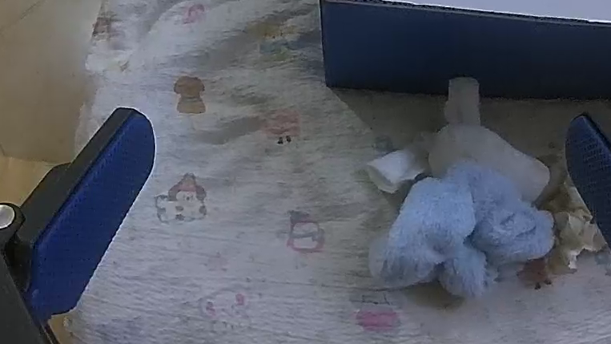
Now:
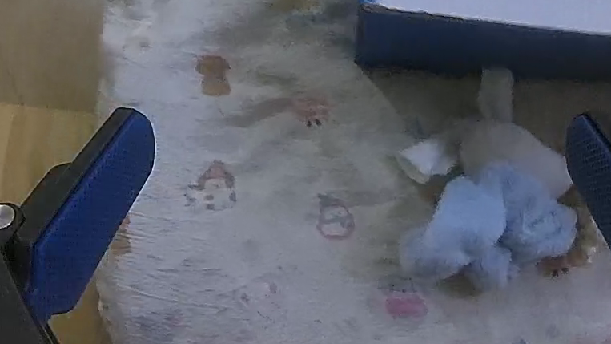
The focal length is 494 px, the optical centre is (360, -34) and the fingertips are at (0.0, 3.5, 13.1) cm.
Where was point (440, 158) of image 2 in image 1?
[408, 167]
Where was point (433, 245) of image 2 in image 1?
[399, 244]
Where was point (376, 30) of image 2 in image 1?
[340, 31]
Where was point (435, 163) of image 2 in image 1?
[403, 172]
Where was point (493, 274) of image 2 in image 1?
[467, 277]
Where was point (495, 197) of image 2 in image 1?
[462, 193]
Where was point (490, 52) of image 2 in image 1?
[458, 60]
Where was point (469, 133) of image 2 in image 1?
[436, 139]
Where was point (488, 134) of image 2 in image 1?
[454, 136]
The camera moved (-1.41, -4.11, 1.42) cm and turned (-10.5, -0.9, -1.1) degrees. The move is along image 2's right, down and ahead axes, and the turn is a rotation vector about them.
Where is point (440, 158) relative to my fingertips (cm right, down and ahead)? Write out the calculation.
Same point in image 1: (408, 167)
Lens distortion: large, but it mostly cancels out here
Corrected for the turn = (408, 167) rotated by (10.5, 0.9, 1.1) degrees = (410, 69)
Disparity in y = 69 - 158 = -89 px
Pixels from centre = 69 - (-34) = 103 px
Depth = (focal length * move down - pixels from centre * move ahead) / disparity = (494 * (-4.11) - 103 * 1.42) / (-89) = (-2030.34 - 146.26) / (-89) = -2176.6 / (-89) = 24.5 cm
Right of the camera: about 4.2 cm
Down from the camera: about 10.1 cm
Offset = (right, down, depth) - fingertips = (4.2, 10.1, 24.5) - (0.0, 3.5, 13.1) = (4.2, 6.6, 11.4) cm
If I closed now, would that point be between the fingertips? no
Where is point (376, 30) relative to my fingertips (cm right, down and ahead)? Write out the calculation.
Same point in image 1: (340, 31)
Lens distortion: small
Corrected for the turn = (340, 31) rotated by (10.5, 0.9, 1.1) degrees = (348, -60)
Disparity in y = -60 - 30 = -90 px
Pixels from centre = -60 - (-34) = -26 px
Depth = (focal length * move down - pixels from centre * move ahead) / disparity = (494 * (-4.11) - (-26) * 1.42) / (-90) = (-2030.34 - (-36.92)) / (-90) = -1993.42 / (-90) = 22.1 cm
Right of the camera = (x - centre x) * depth / focal length = (376 - 360) * 22.1 / 494 = 0.7 cm
Down from the camera = (y - centre y) * depth / focal length = (30 - (-34)) * 22.1 / 494 = 2.9 cm
Offset = (right, down, depth) - fingertips = (0.7, 2.9, 22.1) - (0.0, 3.5, 13.1) = (0.7, -0.6, 9.0) cm
If I closed now, would that point be between the fingertips? no
